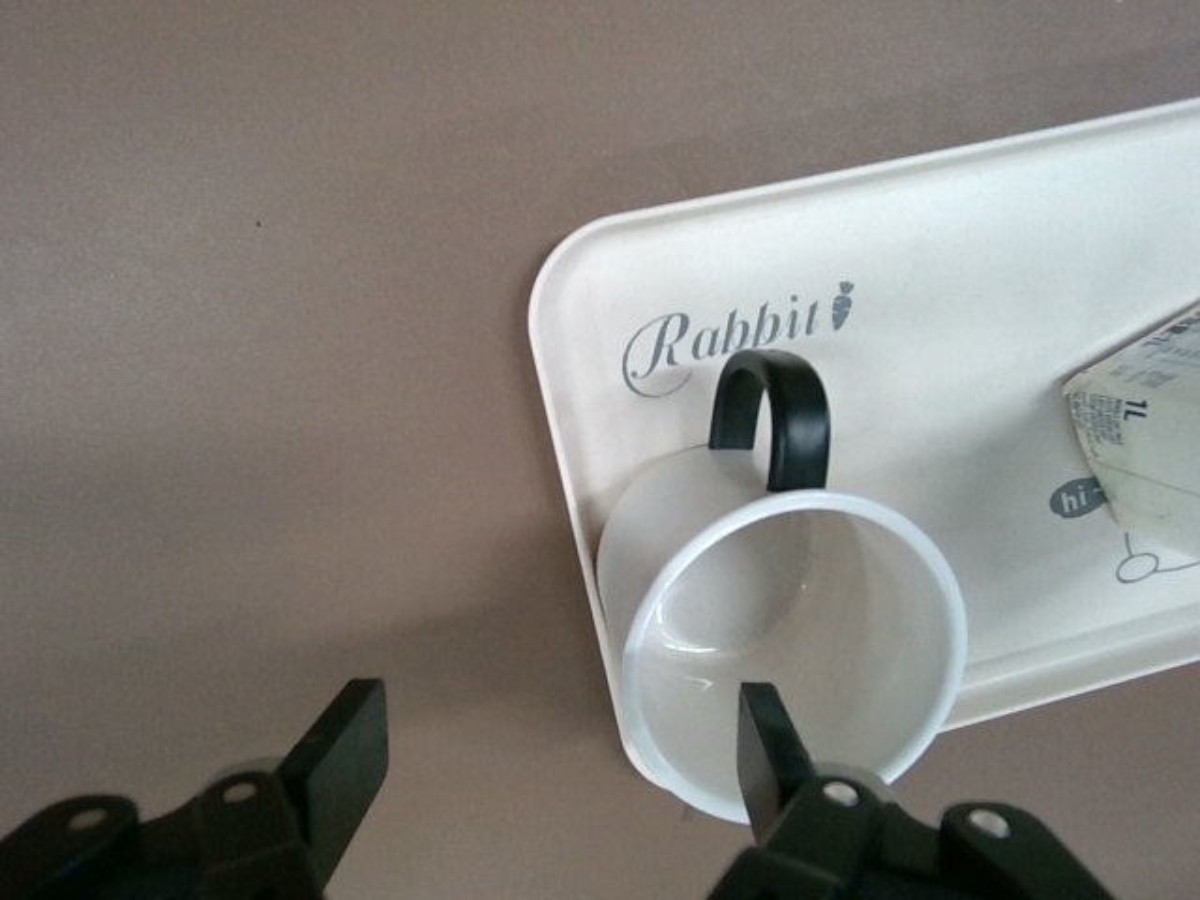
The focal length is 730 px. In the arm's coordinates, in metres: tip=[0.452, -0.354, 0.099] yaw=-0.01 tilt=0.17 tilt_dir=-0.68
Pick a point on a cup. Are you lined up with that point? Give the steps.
Cup: pixel (739, 572)
Going straight down, the gripper lands at: (540, 572)
Error right in the image ≈ 0.075 m
Error up in the image ≈ -0.003 m
Image right, in the arm's axes = (cos(yaw), sin(yaw)) = (cos(-0.01), sin(-0.01)) = (1.000, -0.010)
Image up, in the arm's axes = (-sin(yaw), cos(yaw)) = (0.010, 1.000)
Move = error right × image right + error up × image up = 0.075 × (1.000, -0.010) + (-0.003) × (0.010, 1.000) = (0.075, -0.004) m
Goal = tip + move = (0.452, -0.354) + (0.075, -0.004) = (0.527, -0.358) m
Distance to move = √(0.075² + (-0.004)²) = 0.075 m
Lined up (within 0.02 m)? 0.075 ≥ 0.02, so no
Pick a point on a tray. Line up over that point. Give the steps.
Tray: pixel (947, 282)
Going straight down, the gripper lands at: (540, 572)
Error right in the image ≈ 0.150 m
Error up in the image ≈ 0.104 m
Image right, in the arm's axes = (cos(yaw), sin(yaw)) = (cos(-0.01), sin(-0.01)) = (1.000, -0.010)
Image up, in the arm's axes = (-sin(yaw), cos(yaw)) = (0.010, 1.000)
Move = error right × image right + error up × image up = 0.150 × (1.000, -0.010) + 0.104 × (0.010, 1.000) = (0.151, 0.102) m
Goal = tip + move = (0.452, -0.354) + (0.151, 0.102) = (0.603, -0.252) m
Distance to move = √(0.151² + 0.102²) = 0.182 m
Already lined up (within 0.02 m)? 0.182 ≥ 0.02, so no
